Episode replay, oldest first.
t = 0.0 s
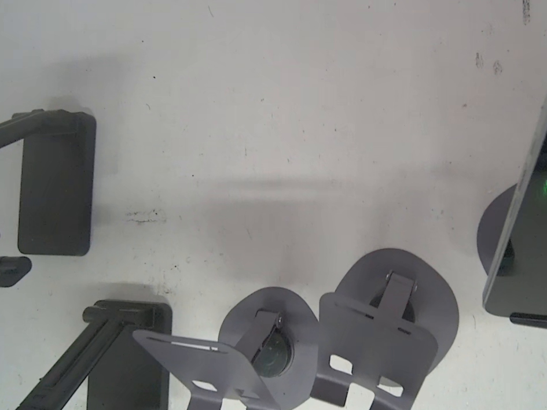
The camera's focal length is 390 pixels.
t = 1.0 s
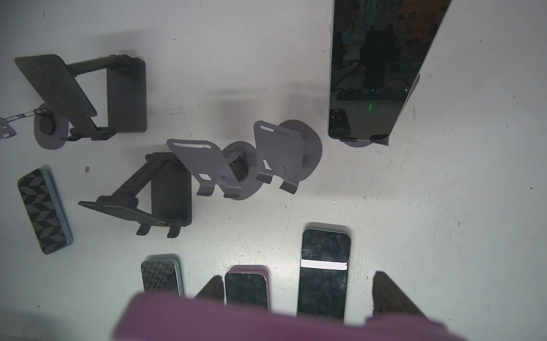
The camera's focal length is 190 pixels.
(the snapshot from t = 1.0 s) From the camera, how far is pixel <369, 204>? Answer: 27.3 cm
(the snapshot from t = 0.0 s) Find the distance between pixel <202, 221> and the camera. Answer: 31.5 cm
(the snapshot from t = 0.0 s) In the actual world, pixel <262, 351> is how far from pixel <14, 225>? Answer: 27.2 cm
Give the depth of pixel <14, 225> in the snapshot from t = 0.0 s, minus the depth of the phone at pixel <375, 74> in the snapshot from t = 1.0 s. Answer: 23.6 cm
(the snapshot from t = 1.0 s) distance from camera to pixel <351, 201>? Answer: 27.7 cm
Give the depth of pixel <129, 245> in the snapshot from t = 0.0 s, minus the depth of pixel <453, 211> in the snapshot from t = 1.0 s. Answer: 8.1 cm
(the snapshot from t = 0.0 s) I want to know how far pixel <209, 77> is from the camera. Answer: 33.2 cm
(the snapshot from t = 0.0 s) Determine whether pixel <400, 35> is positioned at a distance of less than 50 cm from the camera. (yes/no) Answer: yes
